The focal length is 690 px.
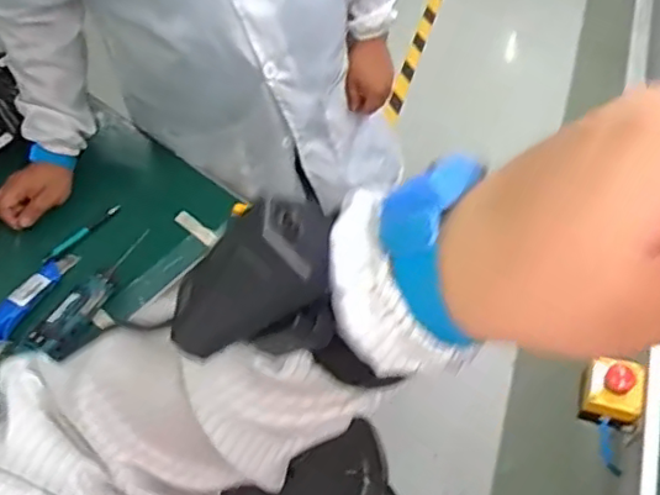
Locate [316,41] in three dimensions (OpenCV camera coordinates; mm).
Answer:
(-18, -276, 935)

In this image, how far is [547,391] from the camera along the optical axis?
1.49 meters

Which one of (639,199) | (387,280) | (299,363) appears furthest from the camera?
(299,363)

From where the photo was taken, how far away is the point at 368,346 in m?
0.23

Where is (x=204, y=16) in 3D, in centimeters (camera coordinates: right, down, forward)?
(-15.3, -28.0, 85.1)

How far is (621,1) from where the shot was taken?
2350 millimetres

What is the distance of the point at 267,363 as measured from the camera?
25.8cm

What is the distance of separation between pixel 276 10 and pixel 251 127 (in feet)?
0.56

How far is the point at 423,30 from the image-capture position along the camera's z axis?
217.0cm

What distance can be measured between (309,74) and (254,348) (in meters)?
0.74

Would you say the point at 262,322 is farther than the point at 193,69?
No

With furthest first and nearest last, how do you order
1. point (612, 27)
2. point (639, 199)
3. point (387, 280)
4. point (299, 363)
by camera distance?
point (612, 27), point (299, 363), point (387, 280), point (639, 199)

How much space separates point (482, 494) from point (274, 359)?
1.28m

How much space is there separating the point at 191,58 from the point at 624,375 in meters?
0.72

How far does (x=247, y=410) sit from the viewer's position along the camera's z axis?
0.897ft

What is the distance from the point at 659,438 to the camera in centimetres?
88.5

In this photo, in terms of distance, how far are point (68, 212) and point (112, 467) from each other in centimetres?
78.0

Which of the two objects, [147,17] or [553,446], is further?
[553,446]

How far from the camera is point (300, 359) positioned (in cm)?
25.8

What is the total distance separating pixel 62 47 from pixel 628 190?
0.92 meters

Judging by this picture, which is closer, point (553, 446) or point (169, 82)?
point (169, 82)

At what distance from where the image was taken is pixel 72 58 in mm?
971

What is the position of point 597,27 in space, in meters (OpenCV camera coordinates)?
(0.919, -0.754, 2.378)
